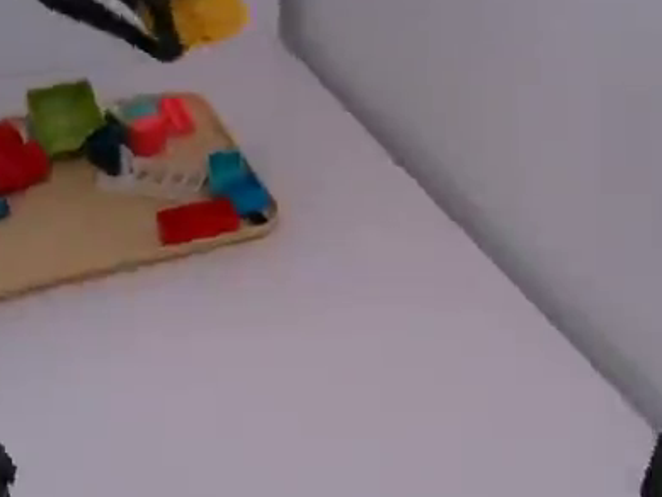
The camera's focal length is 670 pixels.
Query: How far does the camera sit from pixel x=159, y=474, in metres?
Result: ~0.409 m
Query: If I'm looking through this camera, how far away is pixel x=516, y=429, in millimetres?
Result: ~457 mm
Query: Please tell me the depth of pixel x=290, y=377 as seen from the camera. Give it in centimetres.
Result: ~47.5 cm
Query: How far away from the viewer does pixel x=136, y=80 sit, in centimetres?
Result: ~80.2 cm
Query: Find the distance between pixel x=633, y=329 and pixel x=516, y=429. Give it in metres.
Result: ~0.123 m
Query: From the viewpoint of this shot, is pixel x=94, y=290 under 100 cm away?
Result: yes
